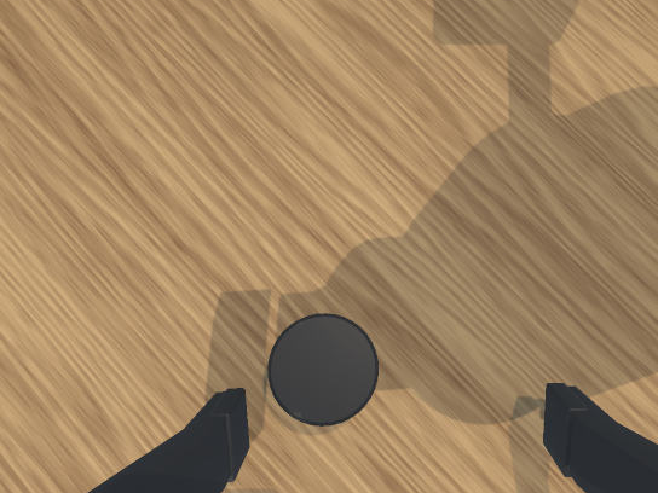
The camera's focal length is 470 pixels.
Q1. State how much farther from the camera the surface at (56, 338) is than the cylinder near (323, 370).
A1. ~25 mm

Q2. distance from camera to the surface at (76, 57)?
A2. ~210 mm

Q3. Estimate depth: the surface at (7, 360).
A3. ~181 mm

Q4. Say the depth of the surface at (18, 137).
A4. ~202 mm

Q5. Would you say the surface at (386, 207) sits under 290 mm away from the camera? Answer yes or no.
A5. yes

